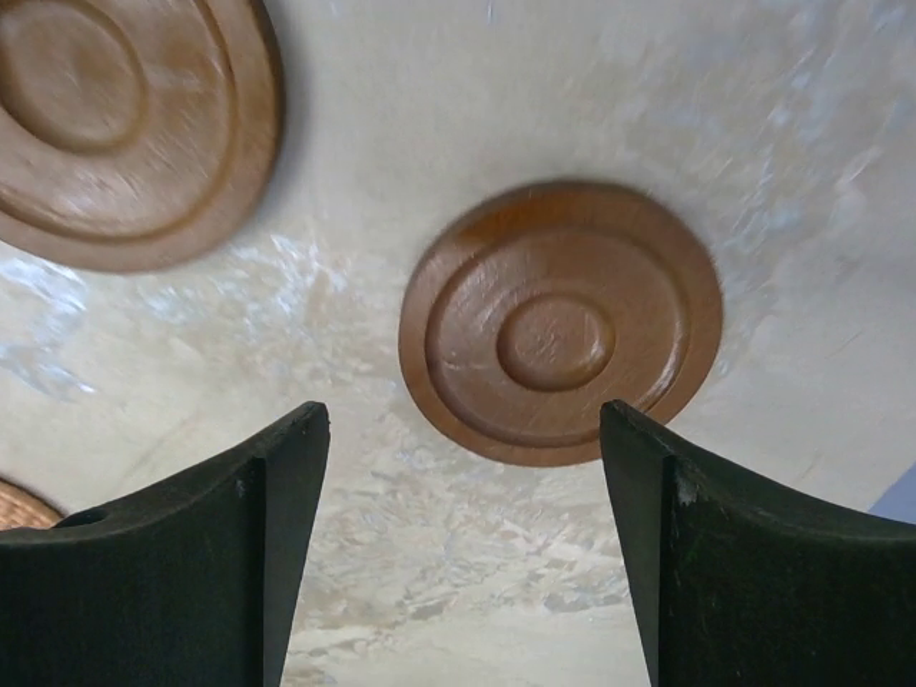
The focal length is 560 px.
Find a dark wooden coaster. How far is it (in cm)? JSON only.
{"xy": [564, 299], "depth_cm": 18.8}
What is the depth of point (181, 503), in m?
0.08
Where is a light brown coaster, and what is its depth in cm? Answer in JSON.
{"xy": [140, 108], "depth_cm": 14.9}
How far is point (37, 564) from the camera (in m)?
0.05
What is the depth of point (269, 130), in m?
0.15
